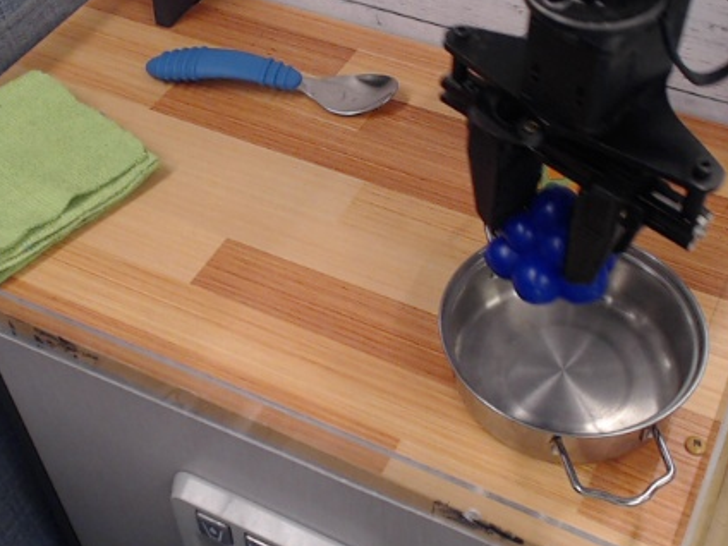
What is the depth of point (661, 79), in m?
0.331
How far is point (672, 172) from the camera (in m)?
0.304
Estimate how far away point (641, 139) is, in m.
0.313
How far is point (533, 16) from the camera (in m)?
0.302
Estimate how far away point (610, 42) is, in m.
0.288
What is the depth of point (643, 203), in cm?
32.3
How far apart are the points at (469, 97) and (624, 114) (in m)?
0.057
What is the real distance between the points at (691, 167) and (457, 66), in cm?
8.8
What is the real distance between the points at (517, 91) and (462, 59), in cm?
2.5
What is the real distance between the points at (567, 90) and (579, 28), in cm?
3.1
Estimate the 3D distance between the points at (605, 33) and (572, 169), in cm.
6.6
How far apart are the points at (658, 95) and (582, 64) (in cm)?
4.0
